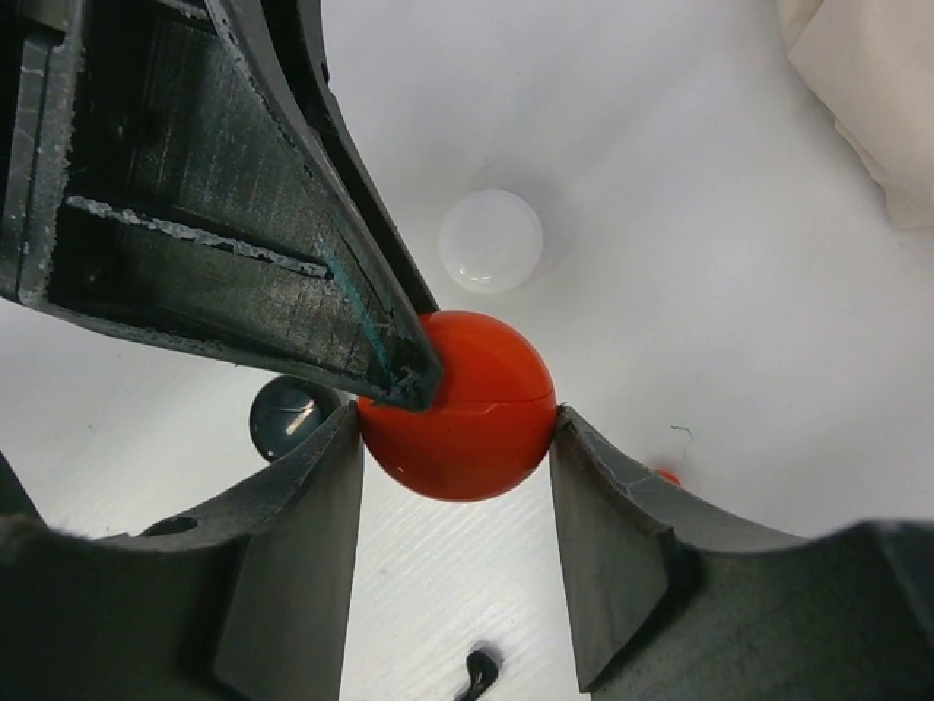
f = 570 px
Query: To get the white disc @ (491,234) over to the red disc @ (482,438), would it have to move closer to the camera or farther from the camera?
Result: closer
Query: To be placed on the white disc @ (491,234), does the red disc @ (482,438) have to go down or up in the frame?
Result: up
Query: Is the white disc @ (491,234) wider than 2 centimetres in width?
Result: yep
